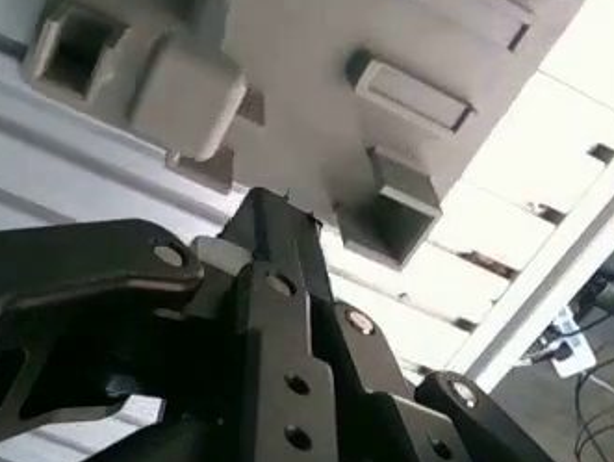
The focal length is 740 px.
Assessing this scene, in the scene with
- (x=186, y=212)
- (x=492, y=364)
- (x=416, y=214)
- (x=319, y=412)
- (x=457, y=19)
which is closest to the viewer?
(x=319, y=412)

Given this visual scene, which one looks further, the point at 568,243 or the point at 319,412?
the point at 568,243

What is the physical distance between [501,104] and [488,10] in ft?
0.163

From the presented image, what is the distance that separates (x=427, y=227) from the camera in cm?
35.1

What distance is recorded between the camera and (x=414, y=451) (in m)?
0.094

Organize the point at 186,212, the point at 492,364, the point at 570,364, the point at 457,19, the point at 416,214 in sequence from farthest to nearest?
the point at 570,364 > the point at 492,364 > the point at 186,212 > the point at 416,214 > the point at 457,19

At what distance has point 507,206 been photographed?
401 mm

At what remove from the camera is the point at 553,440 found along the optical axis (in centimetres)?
159.8

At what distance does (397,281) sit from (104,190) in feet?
0.556

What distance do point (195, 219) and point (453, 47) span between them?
154 mm

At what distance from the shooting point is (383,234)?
1.236ft

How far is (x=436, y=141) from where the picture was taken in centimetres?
37.2

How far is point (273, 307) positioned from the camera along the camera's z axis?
115mm

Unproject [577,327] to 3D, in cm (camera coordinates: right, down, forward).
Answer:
(50.0, 18.1, 142.2)

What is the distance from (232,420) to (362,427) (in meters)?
0.026

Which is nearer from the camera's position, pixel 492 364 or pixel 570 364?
pixel 492 364

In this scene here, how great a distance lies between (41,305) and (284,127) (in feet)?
0.917

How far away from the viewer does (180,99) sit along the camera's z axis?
0.211 metres

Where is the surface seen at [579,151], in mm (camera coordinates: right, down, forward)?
(136, -39, 389)

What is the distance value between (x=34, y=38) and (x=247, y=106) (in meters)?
0.108

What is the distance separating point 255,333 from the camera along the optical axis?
0.104 metres

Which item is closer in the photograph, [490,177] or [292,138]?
[292,138]

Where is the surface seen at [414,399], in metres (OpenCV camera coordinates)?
(0.017, 0.027, 0.117)
